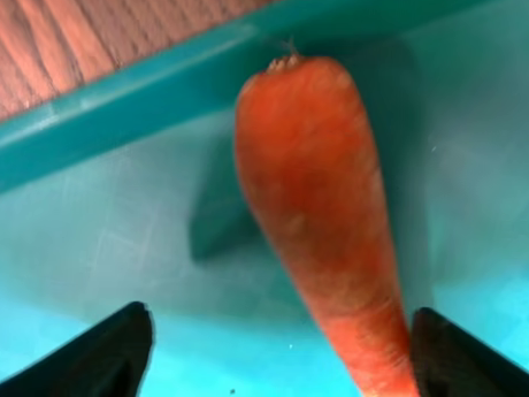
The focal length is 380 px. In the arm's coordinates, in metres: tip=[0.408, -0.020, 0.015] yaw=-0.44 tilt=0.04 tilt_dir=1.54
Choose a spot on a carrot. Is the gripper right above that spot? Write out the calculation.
Carrot: pixel (305, 144)
Going straight down, the gripper lands at: (279, 278)
Gap right in the image ~ 0.006 m
Gap up in the image ~ 0.049 m
Image right, in the arm's axes = (cos(yaw), sin(yaw)) = (cos(-0.44), sin(-0.44)) = (0.905, -0.426)
Image up, in the arm's axes = (-sin(yaw), cos(yaw)) = (0.426, 0.905)
Move = gap right * image right + gap up * image up = 0.006 * (0.905, -0.426) + 0.049 * (0.426, 0.905) = (0.026, 0.042) m
Target = tip + move = (0.408, -0.020) + (0.026, 0.042) = (0.434, 0.022) m
Length of the move = sqrt(0.026**2 + 0.042**2) = 0.049 m
Lined up (within 0.02 m)? 0.049 >= 0.02, so no
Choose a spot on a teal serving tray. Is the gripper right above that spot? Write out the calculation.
Teal serving tray: pixel (82, 218)
Going straight down, the gripper lands at: (279, 278)
Gap right in the image ~ -0.057 m
Gap up in the image ~ 0.017 m
Image right, in the arm's axes = (cos(yaw), sin(yaw)) = (cos(-0.44), sin(-0.44)) = (0.905, -0.426)
Image up, in the arm's axes = (-sin(yaw), cos(yaw)) = (0.426, 0.905)
Move = gap right * image right + gap up * image up = -0.057 * (0.905, -0.426) + 0.017 * (0.426, 0.905) = (-0.044, 0.040) m
Target = tip + move = (0.408, -0.020) + (-0.044, 0.040) = (0.364, 0.020) m
Length of the move = sqrt((-0.044)**2 + 0.040**2) = 0.059 m
Lined up (within 0.02 m)? 0.059 >= 0.02, so no
